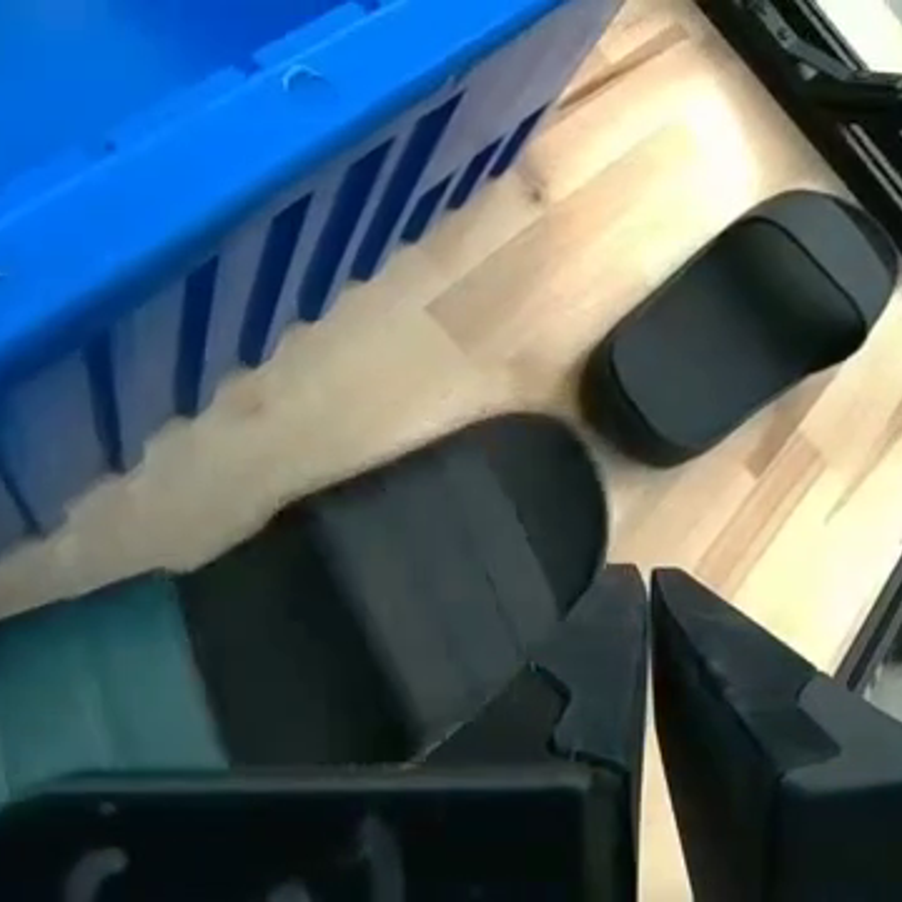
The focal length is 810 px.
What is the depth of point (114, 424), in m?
0.231
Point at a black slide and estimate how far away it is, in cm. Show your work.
Position in the image: (762, 311)
Edge pixels: (686, 266), (788, 387)
Apparent size = sqrt((788 - 686)^2 + (387 - 266)^2) = 158 px
Real size: about 8.3 cm
Depth = focal length * real size / apparent size = 810 * 8.3 / 158 = 42.6 cm
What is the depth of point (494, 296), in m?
0.387
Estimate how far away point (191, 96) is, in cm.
13.4
